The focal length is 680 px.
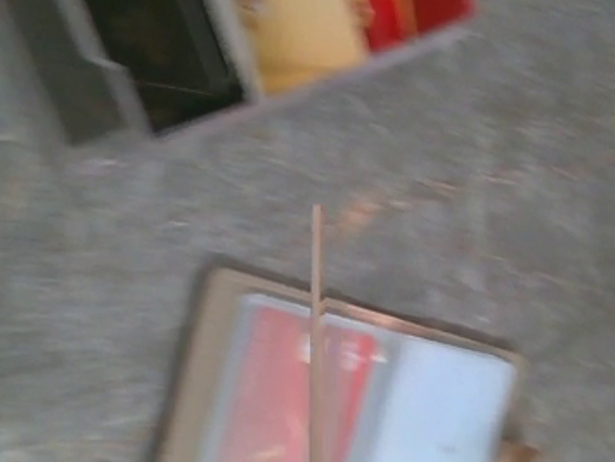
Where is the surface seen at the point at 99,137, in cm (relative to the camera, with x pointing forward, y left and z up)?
(21.9, 6.6, 2.9)

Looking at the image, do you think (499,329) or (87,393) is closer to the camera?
(87,393)

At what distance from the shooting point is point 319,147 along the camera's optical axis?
0.850ft

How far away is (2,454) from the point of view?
20.5 centimetres

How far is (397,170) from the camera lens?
0.908ft

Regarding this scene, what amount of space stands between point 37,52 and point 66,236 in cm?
5.5

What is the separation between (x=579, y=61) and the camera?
327 millimetres

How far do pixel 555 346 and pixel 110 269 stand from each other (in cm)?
21.6

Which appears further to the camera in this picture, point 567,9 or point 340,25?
point 567,9

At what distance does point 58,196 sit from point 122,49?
56 millimetres

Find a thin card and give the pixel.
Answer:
(317, 371)

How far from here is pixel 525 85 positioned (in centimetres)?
31.0

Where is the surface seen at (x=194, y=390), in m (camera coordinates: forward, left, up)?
(0.235, 0.039, -0.056)

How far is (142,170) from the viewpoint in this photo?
22.6 cm

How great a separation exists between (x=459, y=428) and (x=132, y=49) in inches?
7.80

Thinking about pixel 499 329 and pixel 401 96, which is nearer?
pixel 401 96

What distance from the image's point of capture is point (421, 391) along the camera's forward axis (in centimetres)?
27.3

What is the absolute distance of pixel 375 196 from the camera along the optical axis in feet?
0.892
